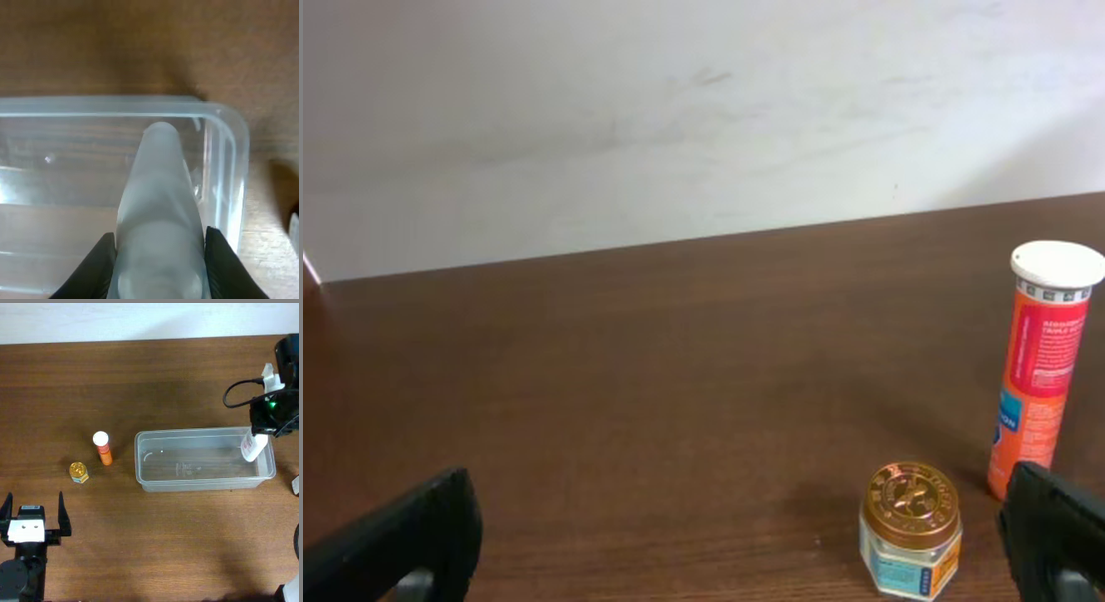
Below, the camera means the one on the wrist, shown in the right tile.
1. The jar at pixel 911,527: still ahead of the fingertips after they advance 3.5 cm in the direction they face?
Yes.
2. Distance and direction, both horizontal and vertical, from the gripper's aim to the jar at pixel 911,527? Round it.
7 cm to the right, 10 cm down.
